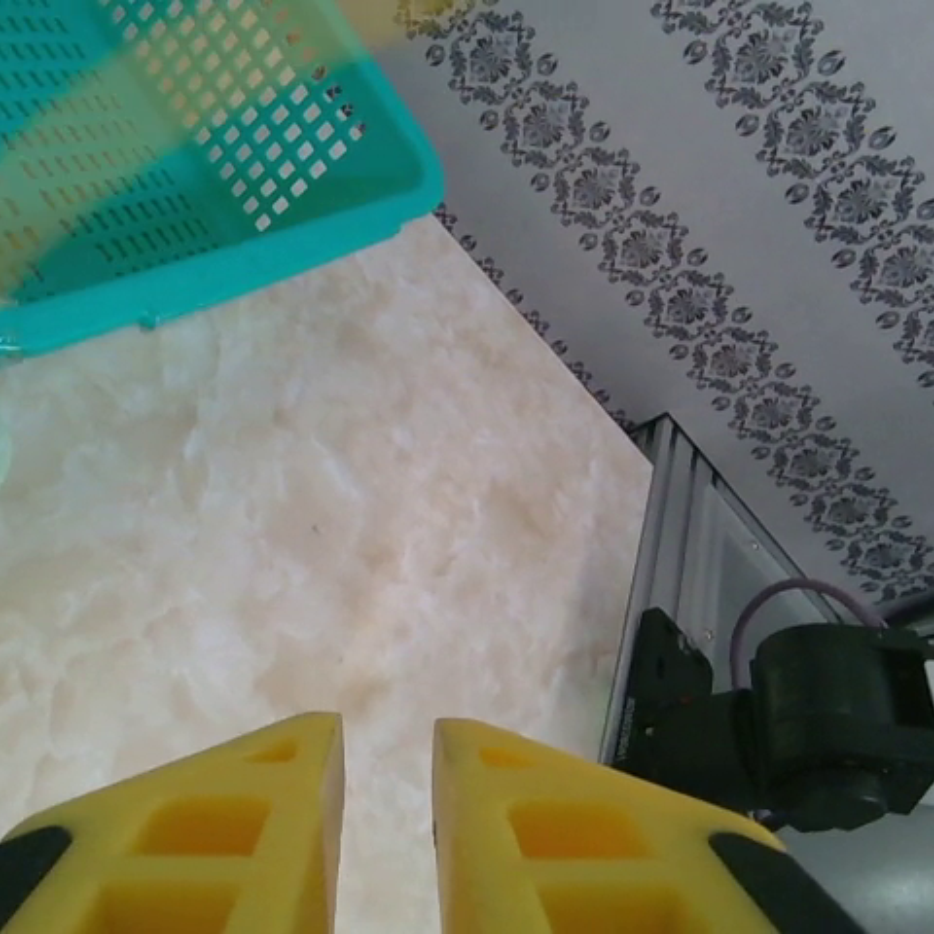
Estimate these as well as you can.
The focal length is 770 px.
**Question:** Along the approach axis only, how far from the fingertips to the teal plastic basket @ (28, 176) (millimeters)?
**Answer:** 282

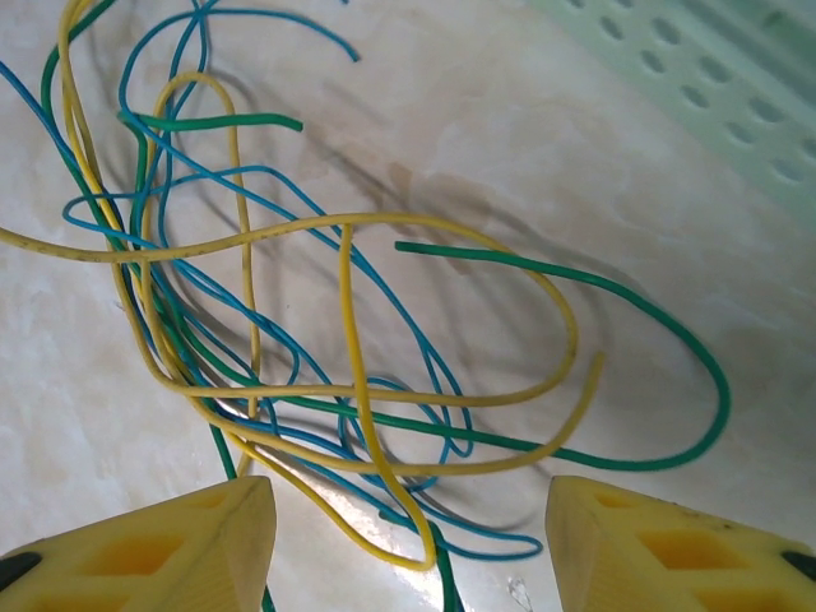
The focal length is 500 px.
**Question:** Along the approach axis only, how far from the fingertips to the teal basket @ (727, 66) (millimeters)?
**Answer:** 56

